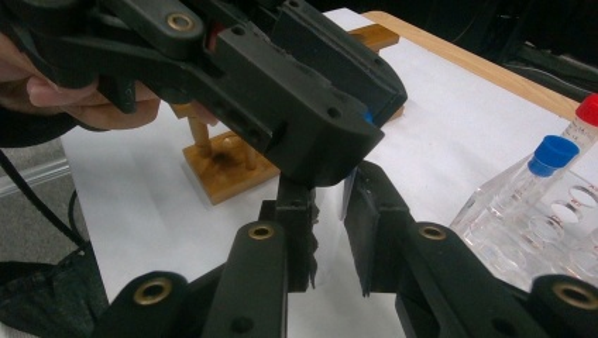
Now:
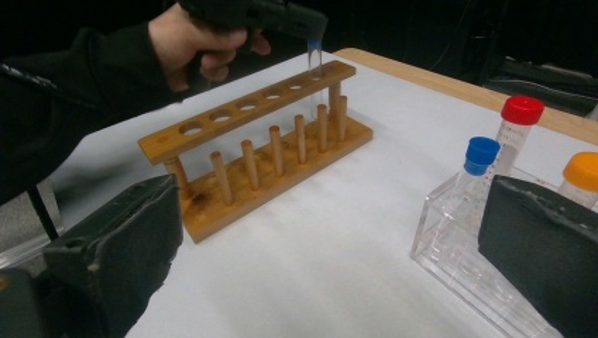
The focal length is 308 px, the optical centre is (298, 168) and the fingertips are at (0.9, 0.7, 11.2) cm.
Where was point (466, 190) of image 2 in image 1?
[516, 187]
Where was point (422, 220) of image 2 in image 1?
[463, 210]
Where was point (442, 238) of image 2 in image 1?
[473, 231]
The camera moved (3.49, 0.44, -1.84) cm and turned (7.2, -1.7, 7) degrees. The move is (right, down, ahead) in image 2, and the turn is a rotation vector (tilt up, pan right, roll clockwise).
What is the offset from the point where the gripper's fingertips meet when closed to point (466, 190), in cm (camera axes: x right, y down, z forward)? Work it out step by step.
Same point in image 1: (516, 187)
Lens distortion: small
Corrected for the turn = (516, 187) rotated by (-7.2, 1.7, -7) degrees = (536, 199)
Disparity in x = 536 - 466 = 70 px
Pixels from centre = 536 - 298 = 238 px
Depth = (focal length * move right - pixels from centre * move ahead) / disparity = (308 * 3.49 - 238 * (-1.84)) / 70 = (1074.92 - (-437.92)) / 70 = 1512.84 / 70 = 21.6 cm
Right of the camera = (x - centre x) * depth / focal length = (466 - 298) * 21.6 / 308 = 11.8 cm
Down from the camera = (y - centre y) * depth / focal length = (190 - 168) * 21.6 / 308 = 1.5 cm
Offset = (right, down, depth) - fingertips = (11.8, 1.5, 21.6) - (0.9, 0.7, 11.2) = (10.9, 0.8, 10.4) cm
Is that point where the fingertips would close? no
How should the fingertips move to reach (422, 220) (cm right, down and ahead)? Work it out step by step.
Same point in image 1: (463, 210)
Lens distortion: small
Corrected for the turn = (463, 210) rotated by (-7.2, 1.7, -7) degrees = (485, 229)
Disparity in x = 485 - 422 = 63 px
Pixels from centre = 485 - 298 = 187 px
Depth = (focal length * move right - pixels from centre * move ahead) / disparity = (308 * 3.49 - 187 * (-1.84)) / 63 = (1074.92 - (-344.08)) / 63 = 1419 / 63 = 22.5 cm
Right of the camera = (x - centre x) * depth / focal length = (422 - 298) * 22.5 / 308 = 9.1 cm
Down from the camera = (y - centre y) * depth / focal length = (220 - 168) * 22.5 / 308 = 3.8 cm
Offset = (right, down, depth) - fingertips = (9.1, 3.8, 22.5) - (0.9, 0.7, 11.2) = (8.2, 3.1, 11.3) cm
Is that point where the fingertips would close? no
